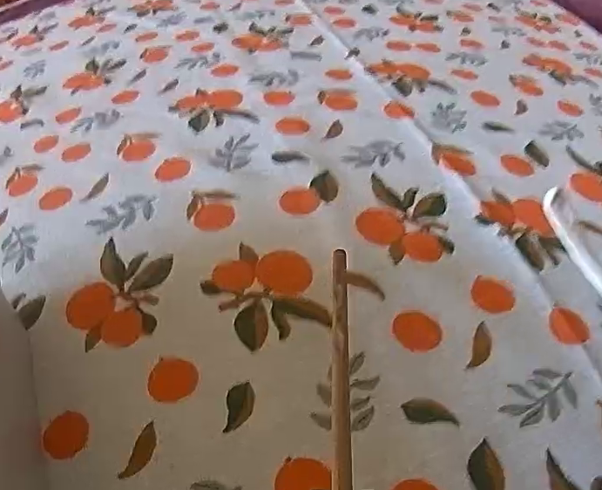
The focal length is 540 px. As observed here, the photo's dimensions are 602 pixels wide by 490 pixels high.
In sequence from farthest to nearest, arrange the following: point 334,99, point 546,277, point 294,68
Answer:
1. point 294,68
2. point 334,99
3. point 546,277

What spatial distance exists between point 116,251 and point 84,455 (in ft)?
0.349

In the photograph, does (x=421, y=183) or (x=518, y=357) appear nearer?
(x=518, y=357)

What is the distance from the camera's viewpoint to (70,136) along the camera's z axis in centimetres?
33.7

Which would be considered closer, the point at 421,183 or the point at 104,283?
the point at 104,283

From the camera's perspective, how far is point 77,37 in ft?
1.553

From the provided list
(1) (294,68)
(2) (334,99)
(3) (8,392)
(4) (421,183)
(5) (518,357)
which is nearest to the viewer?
(3) (8,392)

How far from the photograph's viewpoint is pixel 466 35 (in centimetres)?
44.1

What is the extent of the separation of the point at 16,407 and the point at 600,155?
1.166ft

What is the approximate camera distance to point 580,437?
0.588 ft

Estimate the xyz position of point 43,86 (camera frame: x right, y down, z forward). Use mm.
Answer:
(-213, -142, 400)

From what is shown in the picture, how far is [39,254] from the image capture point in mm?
259

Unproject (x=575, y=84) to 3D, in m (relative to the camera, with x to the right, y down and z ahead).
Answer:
(0.217, -0.144, 0.388)

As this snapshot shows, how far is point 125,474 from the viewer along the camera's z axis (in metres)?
0.175

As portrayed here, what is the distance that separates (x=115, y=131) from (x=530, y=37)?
37.2 cm

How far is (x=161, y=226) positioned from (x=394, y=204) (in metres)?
0.118

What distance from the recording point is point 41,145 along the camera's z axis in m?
0.334

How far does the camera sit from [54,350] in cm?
21.6

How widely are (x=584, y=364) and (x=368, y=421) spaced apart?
0.099m

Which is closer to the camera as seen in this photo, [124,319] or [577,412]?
[577,412]

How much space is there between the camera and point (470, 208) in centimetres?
27.1

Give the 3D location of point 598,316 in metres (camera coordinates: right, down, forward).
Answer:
(0.138, 0.027, 0.221)

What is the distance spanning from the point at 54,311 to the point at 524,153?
277mm
